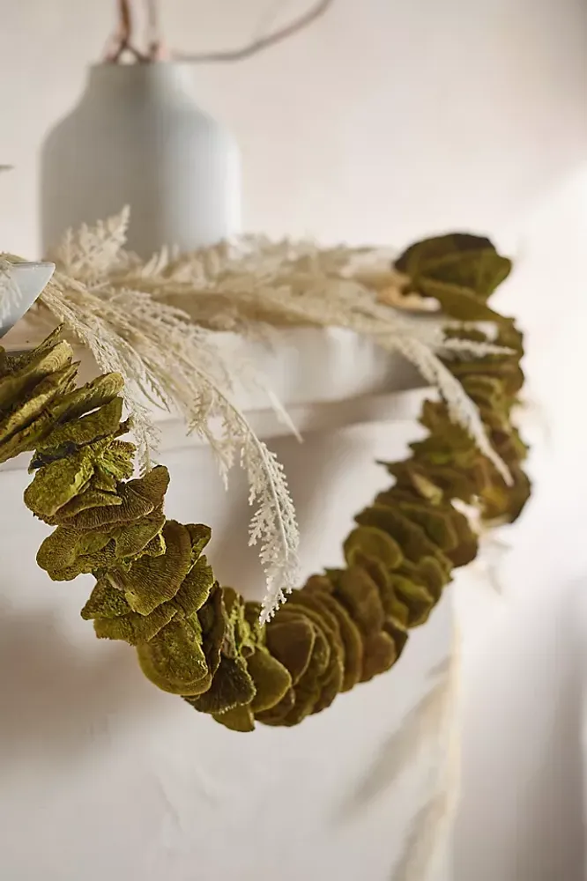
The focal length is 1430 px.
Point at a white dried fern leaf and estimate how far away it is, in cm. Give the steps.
Location: (324, 304)
Opposite edges: (184, 256), (507, 468)
Size in pixels = sqrt((507 - 184)^2 + (468 - 256)^2) = 386 px
Actual size ≈ 29.3 cm
Distance from the camera = focal length * actual size / size in pixels = 1430 * 29.3 / 386 = 108.5 cm
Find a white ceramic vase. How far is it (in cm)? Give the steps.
Location: (142, 161)
Opposite edges: (50, 131), (239, 195)
Size in pixels = sqrt((239 - 50)^2 + (195 - 131)^2) = 200 px
Actual size ≈ 16.7 cm
Distance from the camera = focal length * actual size / size in pixels = 1430 * 16.7 / 200 = 119.4 cm
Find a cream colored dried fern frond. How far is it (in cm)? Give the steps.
Location: (174, 380)
Opposite edges: (69, 235), (294, 581)
Size in pixels = sqrt((294 - 69)^2 + (581 - 235)^2) = 413 px
Actual size ≈ 25.7 cm
Distance from the camera = focal length * actual size / size in pixels = 1430 * 25.7 / 413 = 89.0 cm
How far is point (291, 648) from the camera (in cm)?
95.8
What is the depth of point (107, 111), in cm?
119.2
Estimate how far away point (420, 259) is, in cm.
122.1
